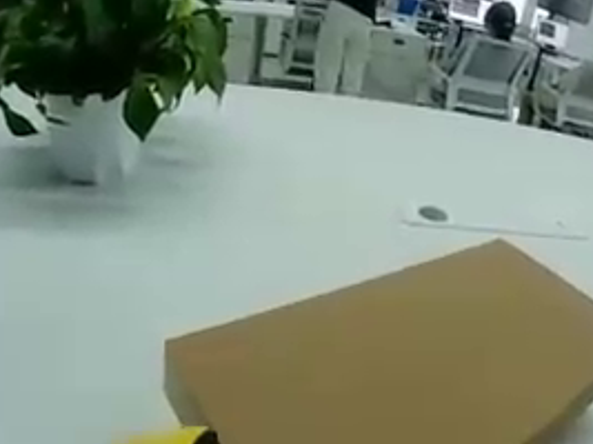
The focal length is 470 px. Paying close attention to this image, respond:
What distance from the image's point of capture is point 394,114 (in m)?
1.021

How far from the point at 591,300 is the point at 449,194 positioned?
38.5 centimetres

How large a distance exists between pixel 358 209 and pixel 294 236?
112 mm

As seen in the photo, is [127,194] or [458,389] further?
[127,194]

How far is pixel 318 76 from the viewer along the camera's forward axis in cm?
285.8

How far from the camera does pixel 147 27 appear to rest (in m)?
0.510

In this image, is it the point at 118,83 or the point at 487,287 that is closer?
the point at 487,287

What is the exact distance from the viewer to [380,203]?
631 mm

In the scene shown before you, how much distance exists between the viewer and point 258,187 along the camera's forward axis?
0.634 metres

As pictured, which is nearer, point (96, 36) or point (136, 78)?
point (96, 36)

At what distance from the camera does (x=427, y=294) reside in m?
0.310

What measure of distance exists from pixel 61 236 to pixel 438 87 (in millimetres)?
2719

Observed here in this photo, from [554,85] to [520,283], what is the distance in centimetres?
321.5

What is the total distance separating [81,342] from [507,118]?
9.623 feet

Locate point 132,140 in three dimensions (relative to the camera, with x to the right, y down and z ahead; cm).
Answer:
(-23.5, -11.0, 62.5)

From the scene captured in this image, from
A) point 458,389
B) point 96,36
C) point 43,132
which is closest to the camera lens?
point 458,389

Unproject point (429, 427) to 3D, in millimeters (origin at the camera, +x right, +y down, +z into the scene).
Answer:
(62, 104, 212)

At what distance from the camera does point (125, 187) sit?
60.4 cm

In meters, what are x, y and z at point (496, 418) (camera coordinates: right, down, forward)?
(0.101, 0.106, 0.215)

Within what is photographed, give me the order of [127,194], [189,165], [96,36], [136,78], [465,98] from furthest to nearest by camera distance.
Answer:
[465,98], [189,165], [127,194], [136,78], [96,36]

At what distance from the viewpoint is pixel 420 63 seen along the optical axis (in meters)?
2.940

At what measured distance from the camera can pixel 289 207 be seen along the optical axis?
597 millimetres

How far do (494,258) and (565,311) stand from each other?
0.078m
